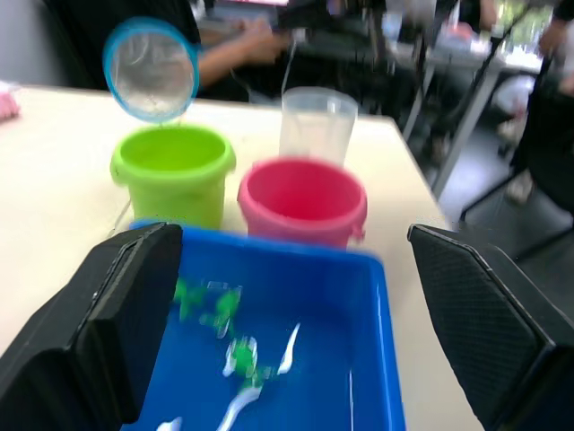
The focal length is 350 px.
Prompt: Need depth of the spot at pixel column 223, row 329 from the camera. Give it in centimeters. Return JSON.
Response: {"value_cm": 25.9}

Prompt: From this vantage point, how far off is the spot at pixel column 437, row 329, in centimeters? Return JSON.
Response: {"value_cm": 8.7}

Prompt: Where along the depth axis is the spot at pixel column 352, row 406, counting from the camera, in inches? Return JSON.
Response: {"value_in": 8.9}

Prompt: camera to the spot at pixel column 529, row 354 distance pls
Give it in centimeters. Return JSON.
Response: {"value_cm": 5.6}

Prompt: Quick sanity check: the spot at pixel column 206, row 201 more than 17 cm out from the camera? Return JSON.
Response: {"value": true}

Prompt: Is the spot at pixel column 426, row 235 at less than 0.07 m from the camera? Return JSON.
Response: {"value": false}

